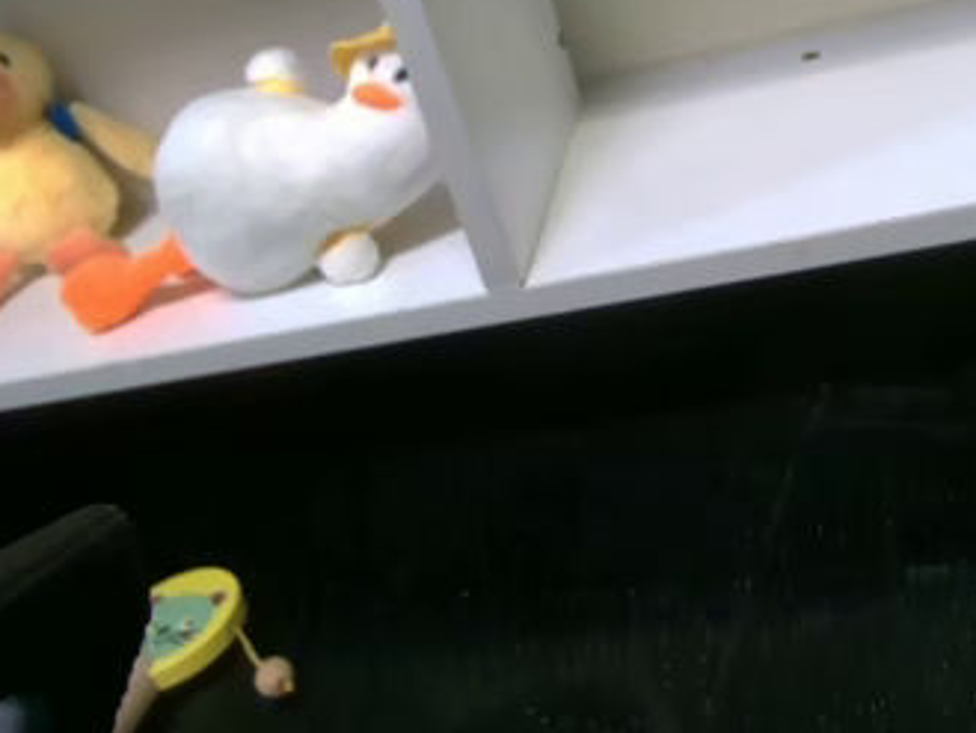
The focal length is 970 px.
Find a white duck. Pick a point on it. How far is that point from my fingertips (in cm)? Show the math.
Where the fingertips would meet: at (609, 536), depth ≈ 9.9 cm
White duck: at (292, 170), depth ≈ 33.9 cm
Ahead = object depth - fingertip depth = 33.9 - 9.9 = 24.0 cm
Right of the fingertips ≈ -11.0 cm
Down from the fingertips ≈ -5.4 cm
Distance = √(ahead² + right² + down²) = √(24.0² + (-11.0)² + (-5.4)²) = 26.9 cm
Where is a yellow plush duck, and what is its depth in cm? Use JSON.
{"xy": [34, 182], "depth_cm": 43.3}
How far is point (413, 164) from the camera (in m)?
0.34
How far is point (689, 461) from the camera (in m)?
0.36
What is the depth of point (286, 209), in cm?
34.2
